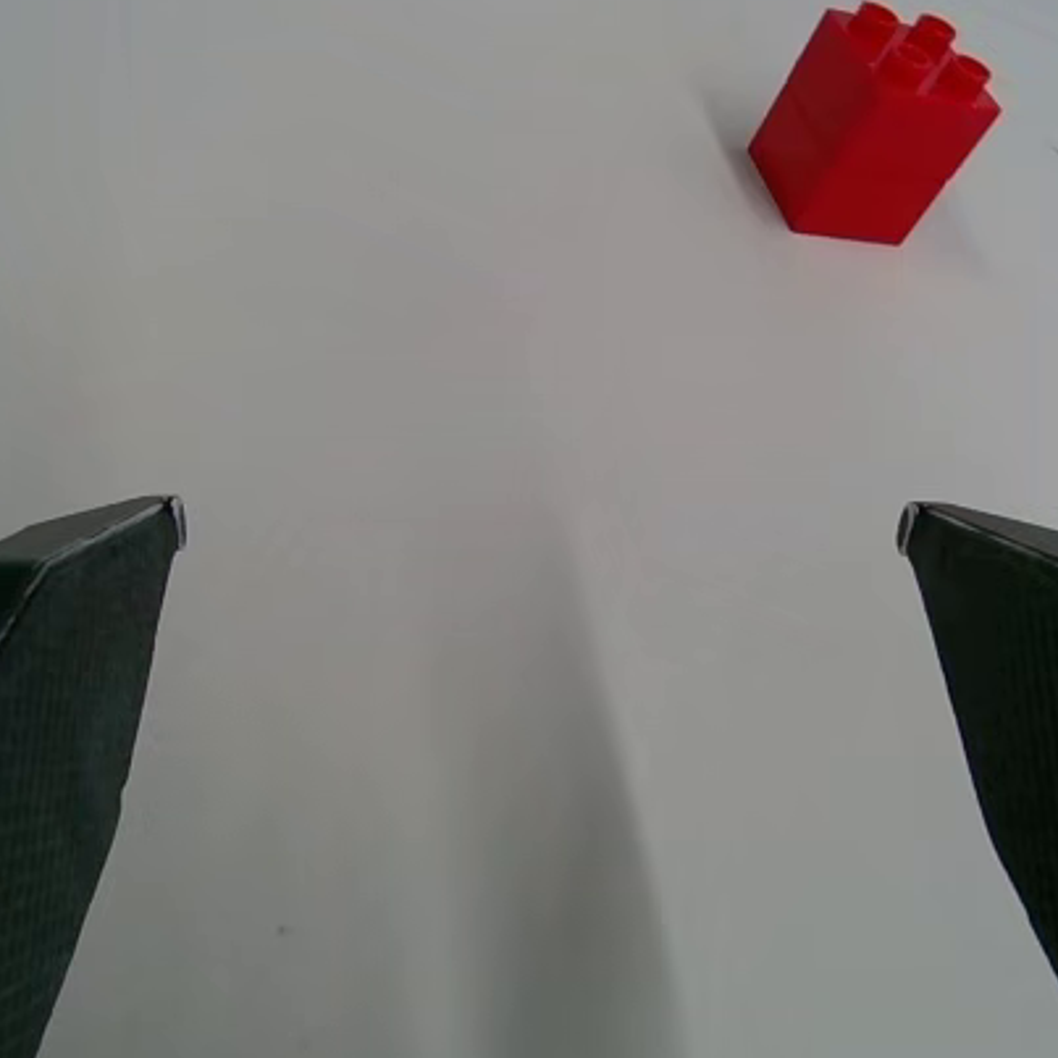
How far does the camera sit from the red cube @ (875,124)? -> 21.8 centimetres
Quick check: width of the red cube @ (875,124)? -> 4.3 centimetres
